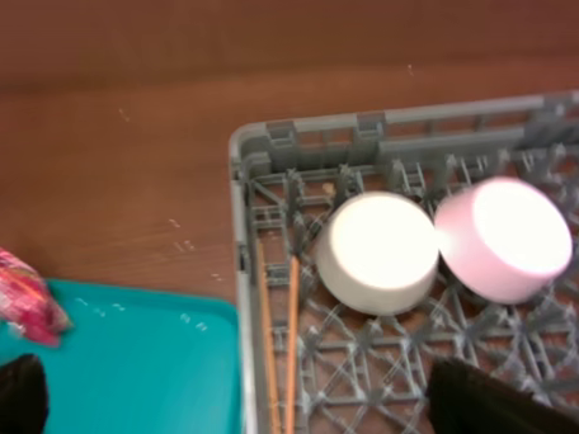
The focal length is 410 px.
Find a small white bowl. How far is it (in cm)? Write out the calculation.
Position in the image: (377, 251)
Opposite edges: (325, 226), (433, 280)
Apparent size = sqrt((433 - 325)^2 + (280 - 226)^2) = 121 px
Actual size: about 10.7 cm
Depth = focal length * actual size / apparent size = 410 * 10.7 / 121 = 36.3 cm
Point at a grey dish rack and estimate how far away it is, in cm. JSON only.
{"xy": [561, 344], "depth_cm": 39.4}
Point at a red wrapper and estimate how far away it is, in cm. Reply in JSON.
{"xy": [14, 286], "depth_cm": 46.7}
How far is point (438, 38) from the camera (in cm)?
56.4
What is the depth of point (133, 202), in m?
0.540
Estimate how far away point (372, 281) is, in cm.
36.2
